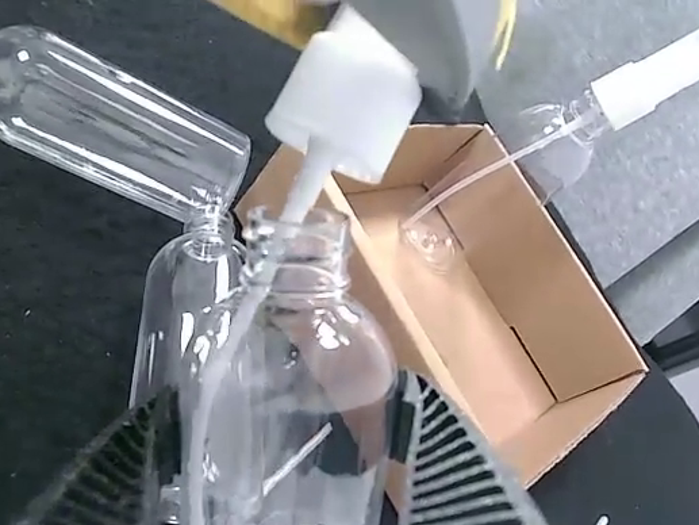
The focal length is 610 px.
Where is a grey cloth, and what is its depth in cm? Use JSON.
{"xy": [648, 186], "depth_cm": 43.7}
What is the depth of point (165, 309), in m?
0.212
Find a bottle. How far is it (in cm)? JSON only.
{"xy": [60, 104], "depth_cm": 21.2}
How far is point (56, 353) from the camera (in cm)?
20.4
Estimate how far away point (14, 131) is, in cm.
21.0
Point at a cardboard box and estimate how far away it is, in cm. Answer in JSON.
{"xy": [515, 332], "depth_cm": 34.9}
